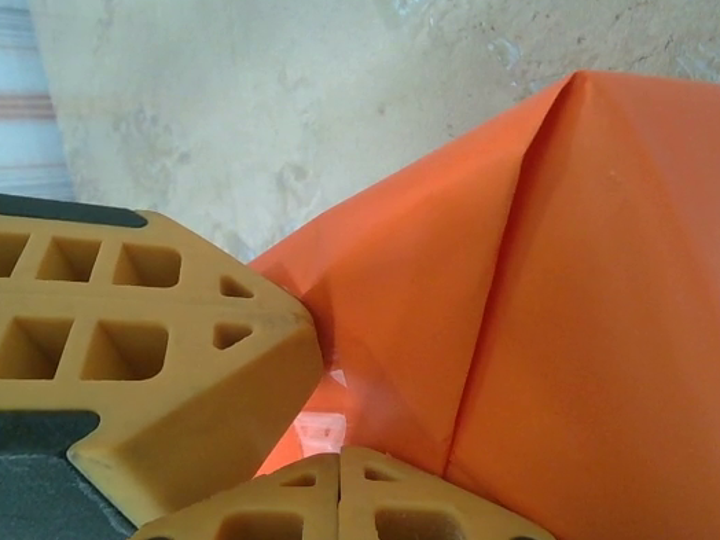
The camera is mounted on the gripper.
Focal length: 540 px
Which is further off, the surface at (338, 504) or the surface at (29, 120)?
The surface at (29, 120)
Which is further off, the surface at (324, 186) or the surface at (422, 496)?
The surface at (324, 186)
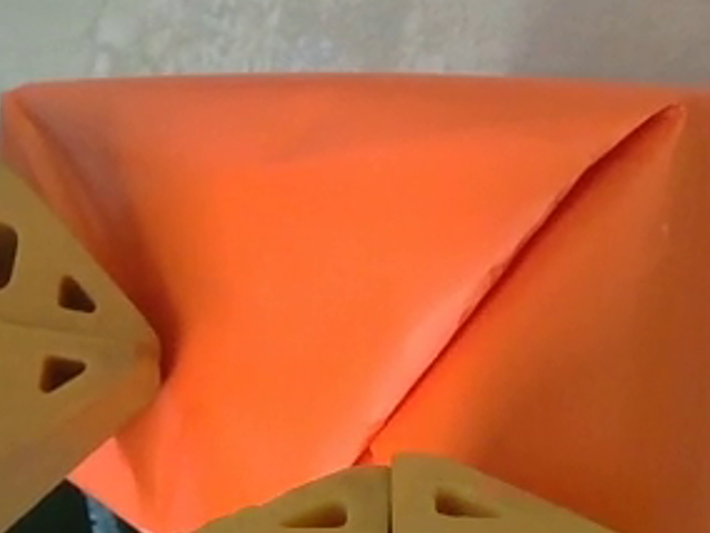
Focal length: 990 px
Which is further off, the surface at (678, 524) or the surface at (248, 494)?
The surface at (248, 494)
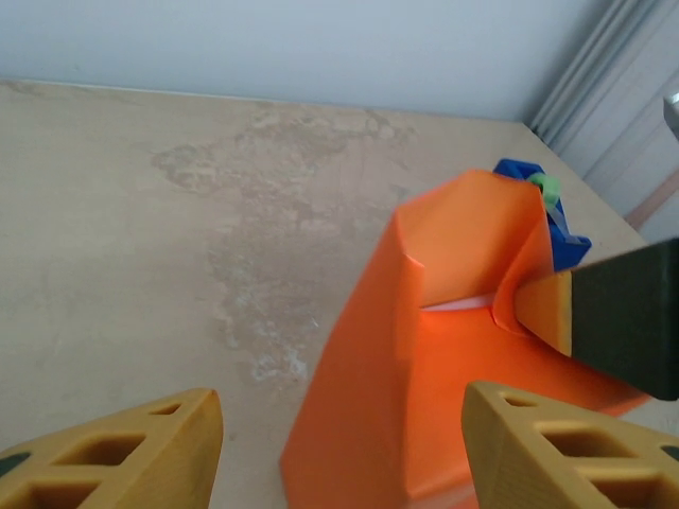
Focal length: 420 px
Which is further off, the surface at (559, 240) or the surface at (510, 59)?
The surface at (510, 59)
